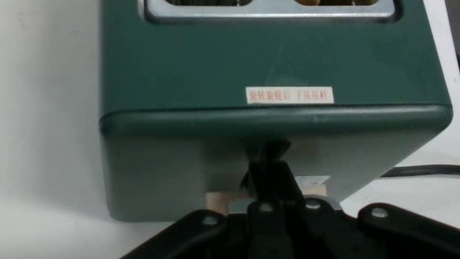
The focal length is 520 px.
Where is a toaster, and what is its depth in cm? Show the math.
Position in the image: (223, 70)
Opposite edges: (101, 72), (442, 72)
Size in the image = 442 - 101 = 341 px
Real size: about 12.2 cm
Depth = focal length * real size / size in the image = 520 * 12.2 / 341 = 18.6 cm
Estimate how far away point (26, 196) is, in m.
0.317
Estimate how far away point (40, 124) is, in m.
0.335
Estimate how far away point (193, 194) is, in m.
0.253
